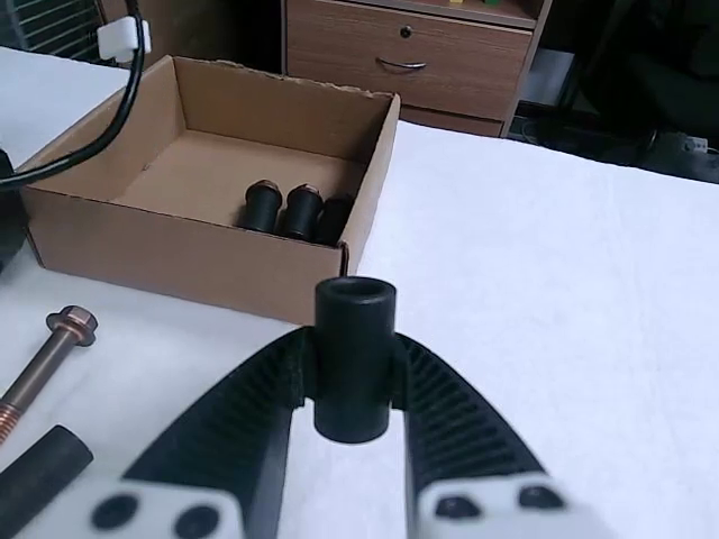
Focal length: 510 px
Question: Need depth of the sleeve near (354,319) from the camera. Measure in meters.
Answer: 0.119 m

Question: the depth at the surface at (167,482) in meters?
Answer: 0.081 m

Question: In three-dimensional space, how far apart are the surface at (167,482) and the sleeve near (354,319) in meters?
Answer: 0.052 m

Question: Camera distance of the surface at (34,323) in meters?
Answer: 0.235 m

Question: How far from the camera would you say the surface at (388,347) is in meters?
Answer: 0.125 m

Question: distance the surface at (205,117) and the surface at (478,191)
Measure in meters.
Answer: 0.199 m

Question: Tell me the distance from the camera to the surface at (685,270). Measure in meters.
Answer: 0.315 m

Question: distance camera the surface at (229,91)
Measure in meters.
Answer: 0.342 m

